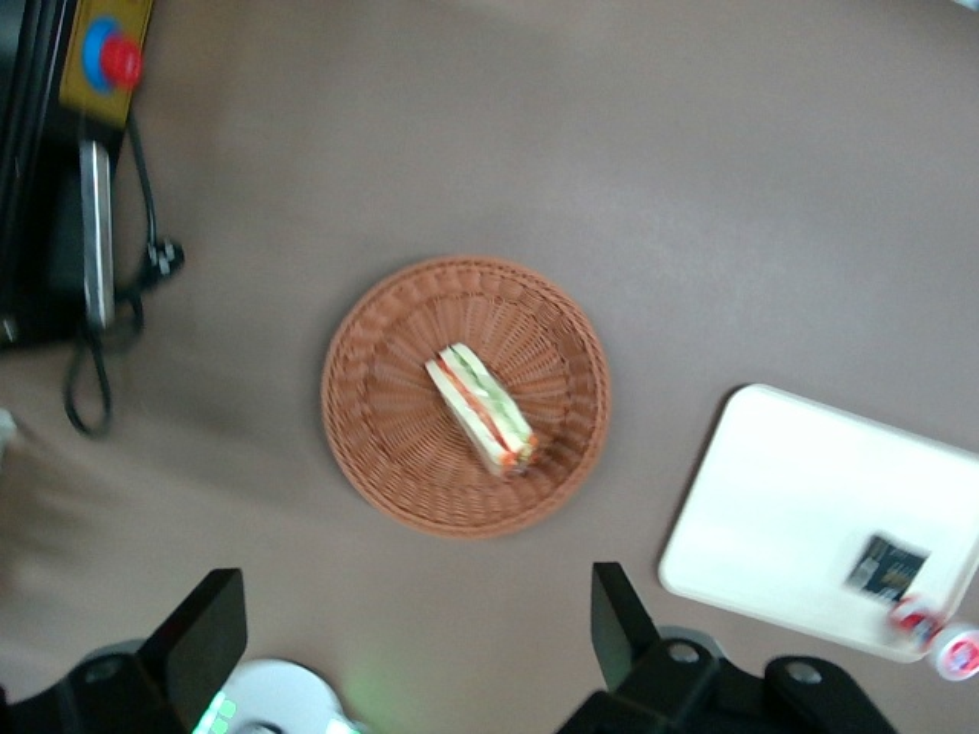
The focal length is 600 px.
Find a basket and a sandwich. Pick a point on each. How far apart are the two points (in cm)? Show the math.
Basket: pixel (375, 444), depth ≈ 64.5 cm
Sandwich: pixel (482, 407), depth ≈ 56.1 cm
Gap in the image plane ≈ 12.6 cm
Depth gap = 64.5 − 56.1 = 8.4 cm
Total distance = √(gap in the image plane² + depth gap²) = √(12.6² + 8.4²) = 15.1 cm
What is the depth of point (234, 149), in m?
0.604
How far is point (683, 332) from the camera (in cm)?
66.1
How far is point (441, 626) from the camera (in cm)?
70.4
